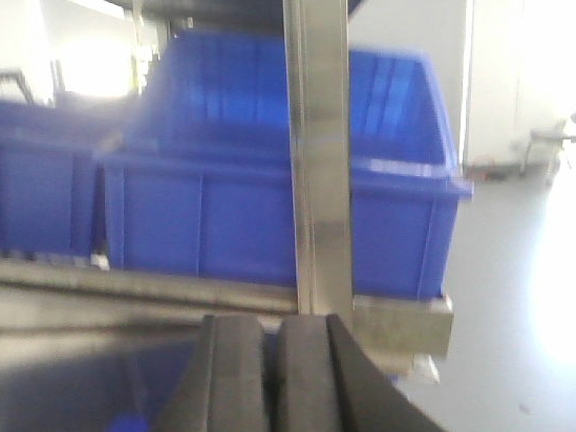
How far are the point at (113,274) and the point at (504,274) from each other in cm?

240.3 centimeters

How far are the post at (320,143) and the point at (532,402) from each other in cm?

144.2 centimeters

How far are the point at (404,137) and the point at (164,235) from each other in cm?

45.6 centimeters

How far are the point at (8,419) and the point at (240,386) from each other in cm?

47.5 centimeters

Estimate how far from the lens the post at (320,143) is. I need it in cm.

55.7 centimeters

